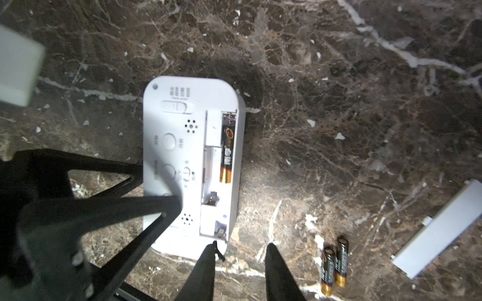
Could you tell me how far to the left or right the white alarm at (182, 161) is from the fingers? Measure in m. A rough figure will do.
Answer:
0.04 left
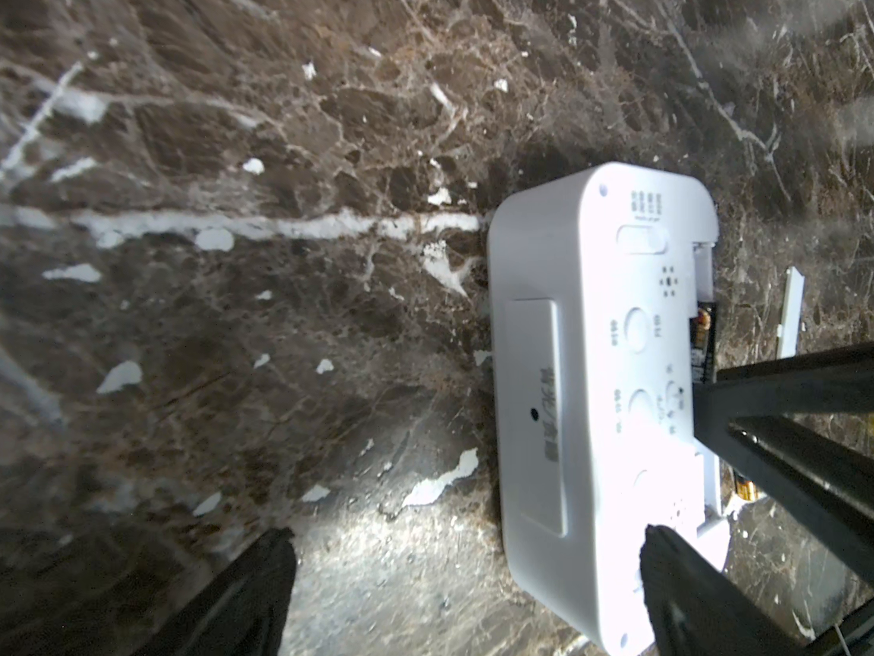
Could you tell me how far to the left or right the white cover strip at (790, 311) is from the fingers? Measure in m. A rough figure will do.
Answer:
0.24 right
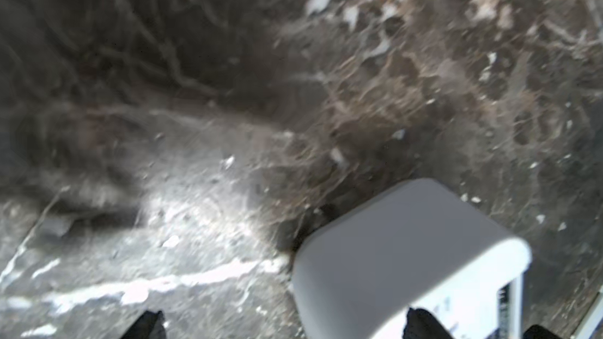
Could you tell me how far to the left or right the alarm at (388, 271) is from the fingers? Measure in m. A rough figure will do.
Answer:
0.04 right
